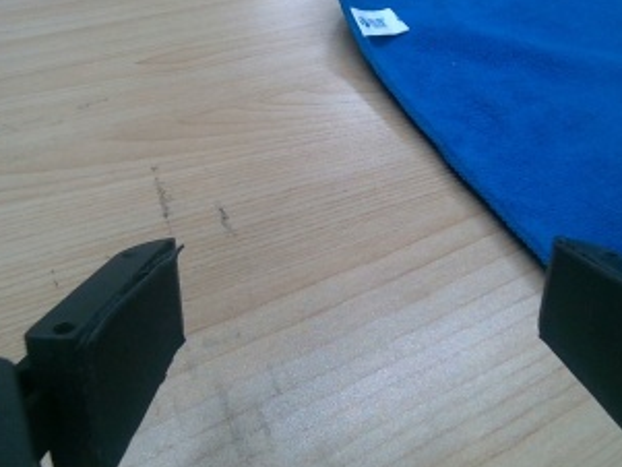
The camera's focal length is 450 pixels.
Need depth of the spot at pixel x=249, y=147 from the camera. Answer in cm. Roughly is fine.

~20cm

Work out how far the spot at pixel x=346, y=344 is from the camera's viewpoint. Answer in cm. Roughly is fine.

~15cm

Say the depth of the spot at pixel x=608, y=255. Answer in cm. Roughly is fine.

~9cm

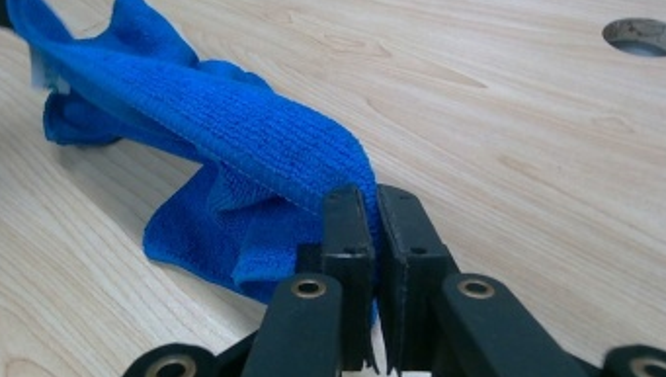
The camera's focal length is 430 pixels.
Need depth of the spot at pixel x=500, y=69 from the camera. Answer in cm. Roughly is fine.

~28cm

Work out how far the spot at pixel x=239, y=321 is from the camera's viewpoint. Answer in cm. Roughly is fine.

~18cm

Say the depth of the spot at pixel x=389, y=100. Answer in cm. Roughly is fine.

~27cm

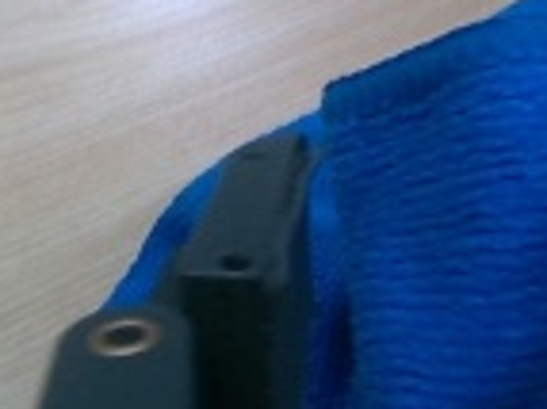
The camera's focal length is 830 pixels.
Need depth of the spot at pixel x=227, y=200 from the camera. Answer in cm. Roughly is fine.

~9cm

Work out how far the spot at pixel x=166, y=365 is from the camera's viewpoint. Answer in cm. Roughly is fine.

~7cm

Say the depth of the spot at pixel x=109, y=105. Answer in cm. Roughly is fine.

~21cm

